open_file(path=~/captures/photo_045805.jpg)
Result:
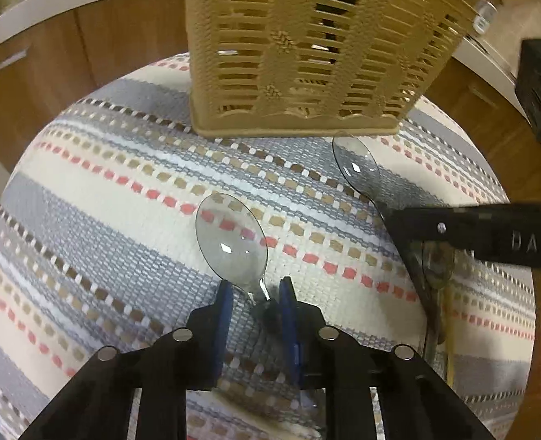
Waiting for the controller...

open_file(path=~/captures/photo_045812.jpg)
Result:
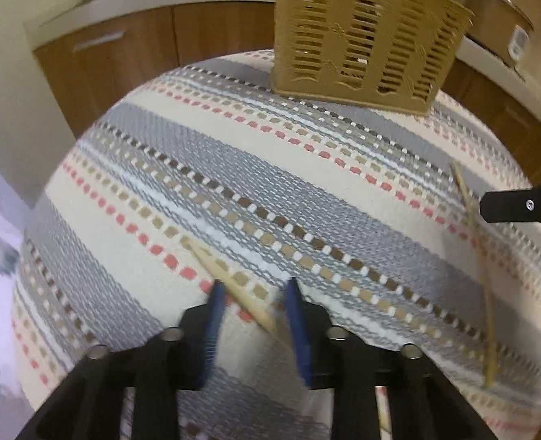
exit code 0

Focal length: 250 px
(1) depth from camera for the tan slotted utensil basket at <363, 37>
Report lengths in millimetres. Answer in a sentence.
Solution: The depth is 160 mm.
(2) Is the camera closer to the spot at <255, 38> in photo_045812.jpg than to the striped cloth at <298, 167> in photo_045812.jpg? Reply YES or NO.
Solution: NO
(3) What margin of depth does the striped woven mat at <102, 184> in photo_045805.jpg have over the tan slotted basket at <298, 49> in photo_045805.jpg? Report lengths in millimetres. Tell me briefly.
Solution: Close to 27 mm.
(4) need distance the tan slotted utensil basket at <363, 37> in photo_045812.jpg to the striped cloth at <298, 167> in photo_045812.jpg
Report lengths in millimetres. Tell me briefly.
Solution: 133 mm or so.
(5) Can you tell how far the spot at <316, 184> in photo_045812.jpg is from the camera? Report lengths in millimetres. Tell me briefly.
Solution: 167 mm.
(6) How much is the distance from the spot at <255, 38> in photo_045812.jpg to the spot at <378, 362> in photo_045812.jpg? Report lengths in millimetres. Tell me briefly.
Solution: 467 mm or so.
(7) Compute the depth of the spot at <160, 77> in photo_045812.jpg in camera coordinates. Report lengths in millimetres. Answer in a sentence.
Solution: I'd estimate 241 mm.
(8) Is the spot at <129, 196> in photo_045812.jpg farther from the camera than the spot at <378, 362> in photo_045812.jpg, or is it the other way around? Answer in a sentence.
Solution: The spot at <129, 196> in photo_045812.jpg is the more distant one.
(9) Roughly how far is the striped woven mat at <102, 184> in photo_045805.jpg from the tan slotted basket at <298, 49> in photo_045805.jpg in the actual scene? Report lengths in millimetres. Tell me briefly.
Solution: Around 146 mm, point to point.
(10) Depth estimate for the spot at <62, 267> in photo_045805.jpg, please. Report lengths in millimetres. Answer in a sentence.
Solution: I'd say 113 mm.
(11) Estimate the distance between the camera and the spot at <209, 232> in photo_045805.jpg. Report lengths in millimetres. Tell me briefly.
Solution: About 139 mm.
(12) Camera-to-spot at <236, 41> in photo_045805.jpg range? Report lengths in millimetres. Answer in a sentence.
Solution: The camera is 103 mm from the spot at <236, 41> in photo_045805.jpg.
